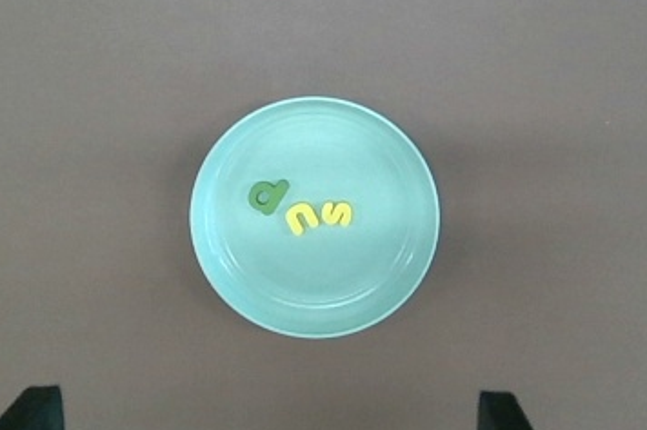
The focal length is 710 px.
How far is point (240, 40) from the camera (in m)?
0.563
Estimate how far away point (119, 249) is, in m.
0.593
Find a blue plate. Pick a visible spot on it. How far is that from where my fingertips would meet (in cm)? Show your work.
Where the fingertips would meet: at (278, 409), depth ≈ 16.4 cm
Blue plate: at (313, 196), depth ≈ 57.9 cm
Ahead = object depth - fingertip depth = 57.9 - 16.4 = 41.5 cm
Right of the fingertips ≈ 0.2 cm
Down from the fingertips ≈ -2.4 cm
Distance = sqrt(ahead^2 + right^2 + down^2) = sqrt(41.5^2 + 0.2^2 + (-2.4)^2) = 41.6 cm
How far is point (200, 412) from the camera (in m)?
0.616
